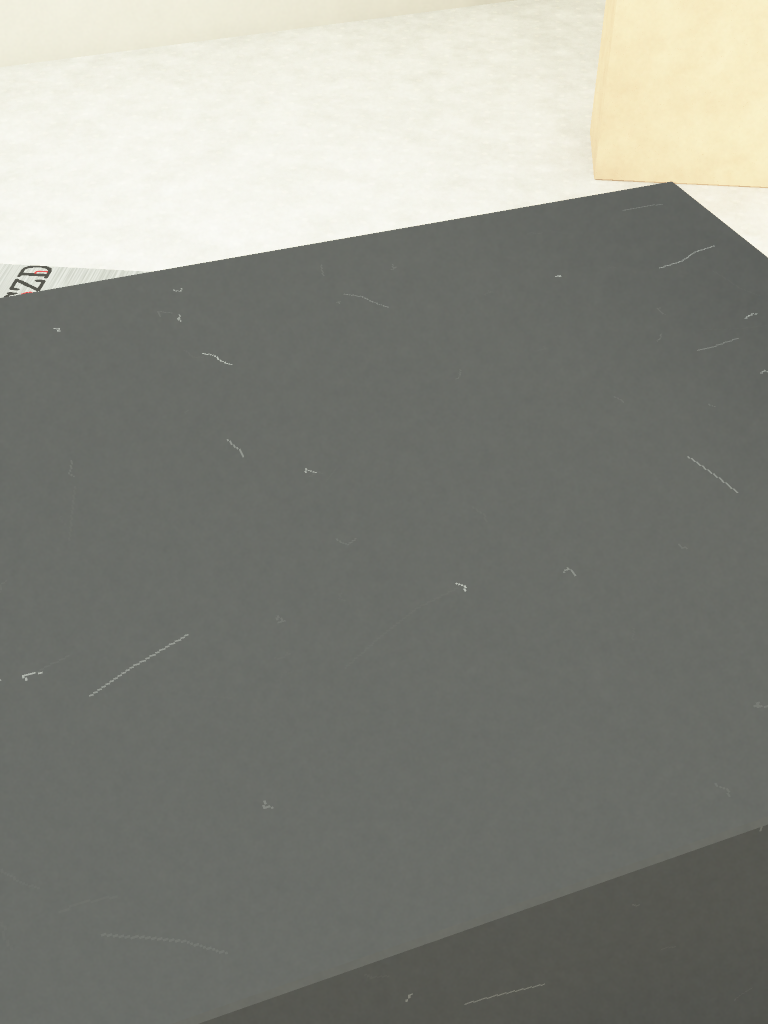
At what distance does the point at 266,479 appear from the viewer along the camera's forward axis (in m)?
0.240

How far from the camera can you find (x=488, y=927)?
6.64 inches

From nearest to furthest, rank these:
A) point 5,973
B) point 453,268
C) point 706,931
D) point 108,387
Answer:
point 5,973 < point 706,931 < point 108,387 < point 453,268

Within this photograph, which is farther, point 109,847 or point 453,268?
point 453,268

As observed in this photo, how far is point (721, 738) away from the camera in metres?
0.192

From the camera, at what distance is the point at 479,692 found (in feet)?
0.651

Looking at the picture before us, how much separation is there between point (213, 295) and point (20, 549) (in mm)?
95

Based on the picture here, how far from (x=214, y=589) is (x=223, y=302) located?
0.325 ft

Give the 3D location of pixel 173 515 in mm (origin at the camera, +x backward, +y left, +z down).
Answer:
(-232, 40, 1)

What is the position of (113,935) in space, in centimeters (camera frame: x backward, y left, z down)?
(-16.5, 3.7, 5.8)

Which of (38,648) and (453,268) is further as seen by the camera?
(453,268)

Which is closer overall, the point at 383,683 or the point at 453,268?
the point at 383,683

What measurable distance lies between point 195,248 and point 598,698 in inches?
78.51

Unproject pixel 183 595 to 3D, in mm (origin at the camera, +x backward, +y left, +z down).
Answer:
(-215, 36, 15)

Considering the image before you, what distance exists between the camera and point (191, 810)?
0.180 meters

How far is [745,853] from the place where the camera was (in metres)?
0.184

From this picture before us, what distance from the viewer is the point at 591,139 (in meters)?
2.425

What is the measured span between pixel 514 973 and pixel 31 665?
92 mm

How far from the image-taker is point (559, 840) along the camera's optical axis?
0.581ft

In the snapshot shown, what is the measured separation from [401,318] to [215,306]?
0.045 metres

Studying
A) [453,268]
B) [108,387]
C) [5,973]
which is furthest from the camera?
[453,268]

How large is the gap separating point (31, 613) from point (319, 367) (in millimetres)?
91

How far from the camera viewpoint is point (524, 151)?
7.904 ft
